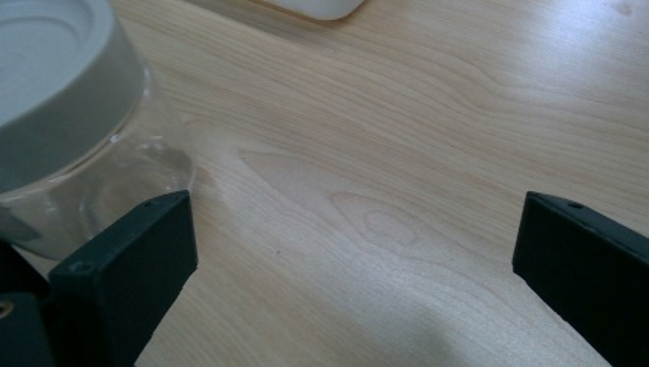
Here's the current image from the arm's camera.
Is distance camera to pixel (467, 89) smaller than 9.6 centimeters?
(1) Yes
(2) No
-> (2)
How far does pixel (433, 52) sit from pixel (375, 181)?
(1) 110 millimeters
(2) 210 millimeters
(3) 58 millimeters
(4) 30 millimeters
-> (1)
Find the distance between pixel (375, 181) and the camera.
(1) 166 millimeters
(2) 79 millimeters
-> (1)
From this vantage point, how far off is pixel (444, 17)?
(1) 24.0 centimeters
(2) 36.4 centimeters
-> (1)
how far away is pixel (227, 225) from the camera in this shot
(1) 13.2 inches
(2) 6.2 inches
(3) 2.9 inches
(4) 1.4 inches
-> (2)
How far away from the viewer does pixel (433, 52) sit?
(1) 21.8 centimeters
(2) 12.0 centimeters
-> (1)
